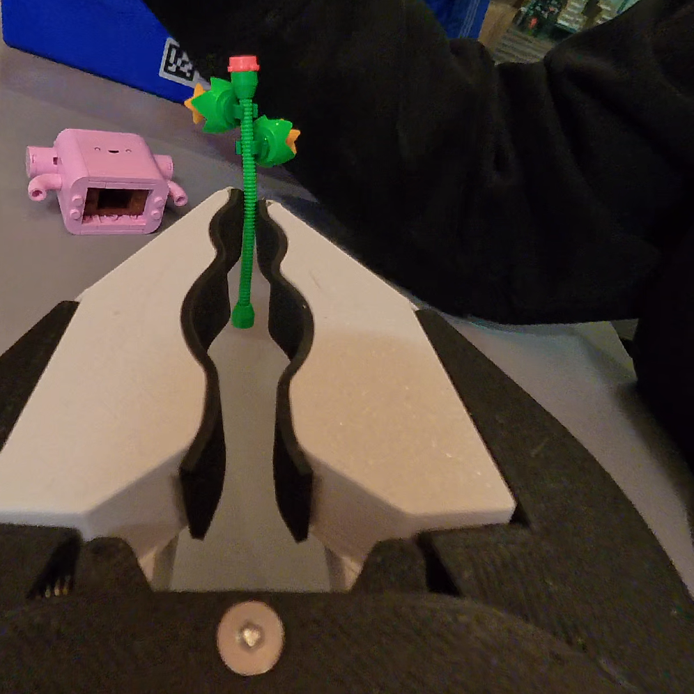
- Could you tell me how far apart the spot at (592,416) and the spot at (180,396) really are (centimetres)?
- about 29.8 centimetres
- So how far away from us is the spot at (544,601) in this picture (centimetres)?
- about 6.6 centimetres
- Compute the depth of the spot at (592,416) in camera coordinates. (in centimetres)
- about 33.5 centimetres
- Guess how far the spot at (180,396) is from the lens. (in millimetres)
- about 78 millimetres
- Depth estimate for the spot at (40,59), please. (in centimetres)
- about 34.8 centimetres
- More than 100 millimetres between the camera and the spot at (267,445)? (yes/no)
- yes
